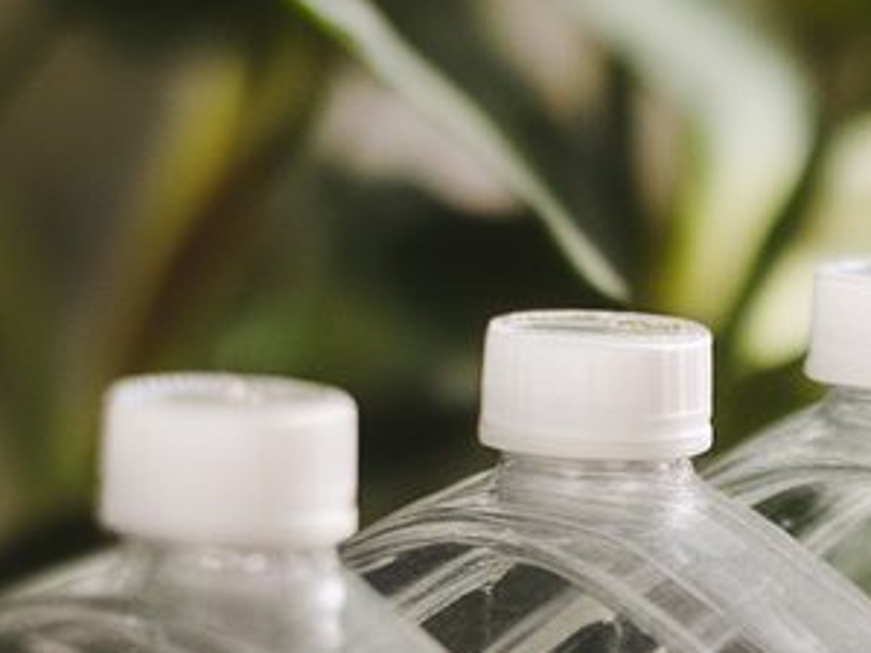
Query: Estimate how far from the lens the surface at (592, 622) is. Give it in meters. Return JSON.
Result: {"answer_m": 0.913}
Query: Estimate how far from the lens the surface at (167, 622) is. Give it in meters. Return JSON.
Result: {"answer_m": 0.853}
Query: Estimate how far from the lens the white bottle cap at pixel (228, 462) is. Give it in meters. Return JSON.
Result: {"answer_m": 0.827}
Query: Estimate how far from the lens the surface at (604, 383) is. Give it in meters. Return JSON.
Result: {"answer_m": 0.898}
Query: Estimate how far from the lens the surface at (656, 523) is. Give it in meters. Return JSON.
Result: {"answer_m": 0.914}
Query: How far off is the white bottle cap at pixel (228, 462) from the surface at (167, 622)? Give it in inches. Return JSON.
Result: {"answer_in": 1.4}
